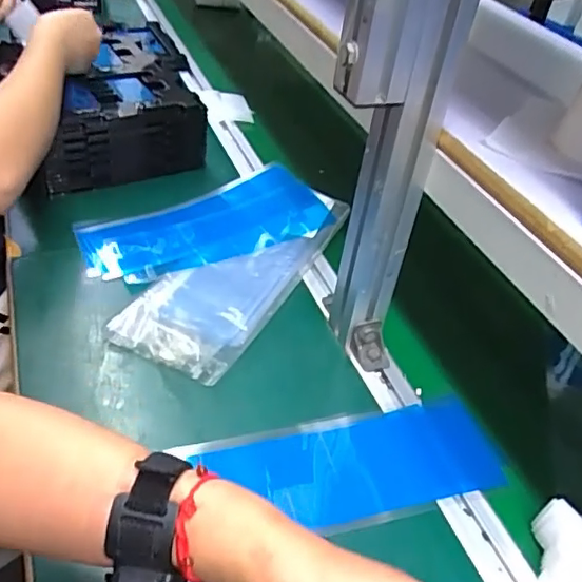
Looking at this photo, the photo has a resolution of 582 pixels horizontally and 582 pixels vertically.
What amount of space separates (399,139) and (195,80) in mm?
645

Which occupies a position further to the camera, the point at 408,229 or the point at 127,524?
the point at 408,229

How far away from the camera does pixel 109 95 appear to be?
76.6 centimetres

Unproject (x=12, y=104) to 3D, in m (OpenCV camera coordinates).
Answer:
(-0.280, -0.187, 0.599)

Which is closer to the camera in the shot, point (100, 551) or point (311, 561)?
point (311, 561)

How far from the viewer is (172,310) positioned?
0.58 meters

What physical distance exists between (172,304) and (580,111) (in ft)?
1.27

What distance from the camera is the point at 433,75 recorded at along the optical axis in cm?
42.7

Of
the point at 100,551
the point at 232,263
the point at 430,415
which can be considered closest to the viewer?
the point at 100,551

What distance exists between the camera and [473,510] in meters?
0.47

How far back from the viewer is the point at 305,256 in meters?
0.67

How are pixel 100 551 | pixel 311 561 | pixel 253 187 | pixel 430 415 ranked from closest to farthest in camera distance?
1. pixel 311 561
2. pixel 100 551
3. pixel 430 415
4. pixel 253 187

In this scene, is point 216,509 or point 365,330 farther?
point 365,330

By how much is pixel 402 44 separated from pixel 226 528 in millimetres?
323

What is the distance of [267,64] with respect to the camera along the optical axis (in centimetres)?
117.2

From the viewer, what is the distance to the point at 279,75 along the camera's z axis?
1.13m

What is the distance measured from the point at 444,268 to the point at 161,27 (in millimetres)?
769

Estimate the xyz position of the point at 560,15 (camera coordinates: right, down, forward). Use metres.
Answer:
(1.082, -1.108, 2.399)

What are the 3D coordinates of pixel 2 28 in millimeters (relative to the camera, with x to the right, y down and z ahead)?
(-394, -358, 815)

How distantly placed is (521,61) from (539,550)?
23.17 inches

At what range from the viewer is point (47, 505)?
304mm

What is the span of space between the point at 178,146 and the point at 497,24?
0.41 meters

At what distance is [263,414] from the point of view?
0.51 m
